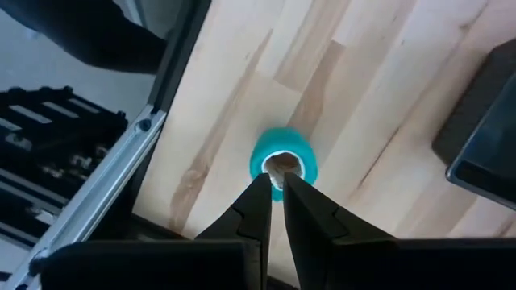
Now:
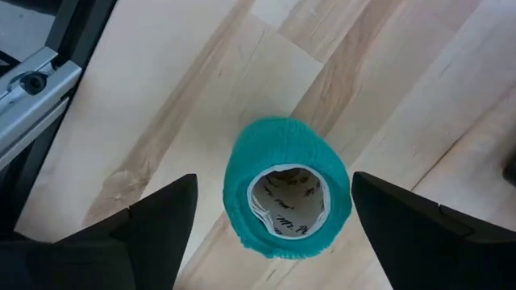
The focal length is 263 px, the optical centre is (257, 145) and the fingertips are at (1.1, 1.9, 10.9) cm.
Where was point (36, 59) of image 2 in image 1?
[144, 111]
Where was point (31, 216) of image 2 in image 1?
[140, 203]
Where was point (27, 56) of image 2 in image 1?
[140, 111]
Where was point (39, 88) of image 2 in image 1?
[148, 127]
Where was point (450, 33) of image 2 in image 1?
[376, 67]
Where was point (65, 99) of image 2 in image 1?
[159, 130]
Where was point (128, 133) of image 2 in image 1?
[193, 146]
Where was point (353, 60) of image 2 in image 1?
[319, 89]
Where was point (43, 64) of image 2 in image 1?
[148, 114]
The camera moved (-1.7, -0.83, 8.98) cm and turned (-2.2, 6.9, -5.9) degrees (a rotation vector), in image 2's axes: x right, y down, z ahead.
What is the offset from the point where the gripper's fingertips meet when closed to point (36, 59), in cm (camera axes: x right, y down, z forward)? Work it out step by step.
Match in image 1: (144, 111)
Lens distortion: small
Without the rotation = (144, 111) rotated by (2.2, -6.9, 5.9) degrees = (108, 84)
Disparity in x = 108 − 36 = 72 px
Pixels from centre = 108 − 257 = -149 px
Depth = (focal length × move right − pixels from centre × move ahead) ÷ disparity = (263 × (-1.7) − (-149) × 8.98) ÷ 72 = (-447.1 − (-1338.02)) ÷ 72 = 890.92 ÷ 72 = 12.4 cm
Right of the camera = (x − centre x) × depth ÷ focal length = (36 − 257) × 12.4 ÷ 263 = -10.4 cm
Down from the camera = (y − centre y) × depth ÷ focal length = (59 − 145) × 12.4 ÷ 263 = -4.1 cm
From the fingertips = (right, down, depth) − fingertips = (-10.4, -4.1, 12.4) − (1.1, 1.9, 10.9) = (-11.5, -6.0, 1.5) cm
Between the fingers? no
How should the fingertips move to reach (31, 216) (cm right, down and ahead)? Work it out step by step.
Match in image 1: (140, 203)
Lens distortion: small
Without the rotation = (140, 203) rotated by (2.2, -6.9, 5.9) degrees = (95, 181)
Disparity in x = 95 − 31 = 64 px
Pixels from centre = 95 − 257 = -162 px
Depth = (focal length × move right − pixels from centre × move ahead) ÷ disparity = (263 × (-1.7) − (-162) × 8.98) ÷ 64 = (-447.1 − (-1454.76)) ÷ 64 = 1007.66 ÷ 64 = 15.7 cm
Right of the camera = (x − centre x) × depth ÷ focal length = (31 − 257) × 15.7 ÷ 263 = -13.5 cm
Down from the camera = (y − centre y) × depth ÷ focal length = (216 − 145) × 15.7 ÷ 263 = 4.2 cm
From the fingertips = (right, down, depth) − fingertips = (-13.5, 4.2, 15.7) − (1.1, 1.9, 10.9) = (-14.6, 2.3, 4.8) cm
Between the fingers? no
